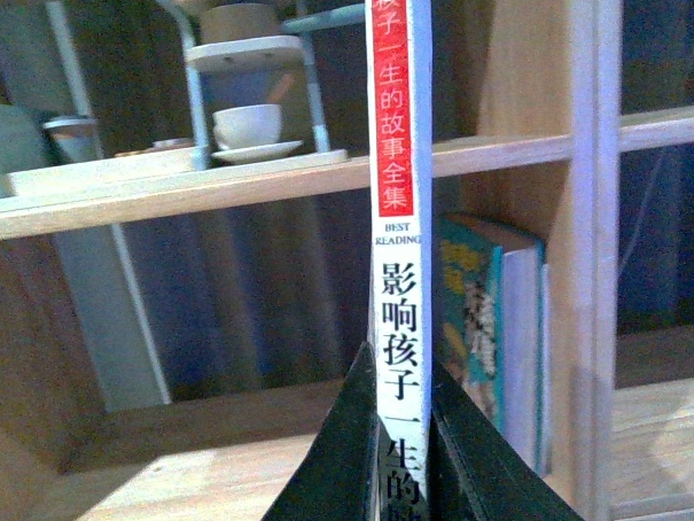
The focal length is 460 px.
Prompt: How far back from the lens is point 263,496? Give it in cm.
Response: About 49.4 cm.

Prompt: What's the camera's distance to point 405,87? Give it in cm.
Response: Point 405,87 sits about 7.3 cm away.

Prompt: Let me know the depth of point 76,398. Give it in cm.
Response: About 62.4 cm from the camera.

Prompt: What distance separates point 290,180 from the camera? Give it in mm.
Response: Roughly 318 mm.

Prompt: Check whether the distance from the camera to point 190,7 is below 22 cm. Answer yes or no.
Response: No.

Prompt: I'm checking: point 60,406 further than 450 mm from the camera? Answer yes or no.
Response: Yes.

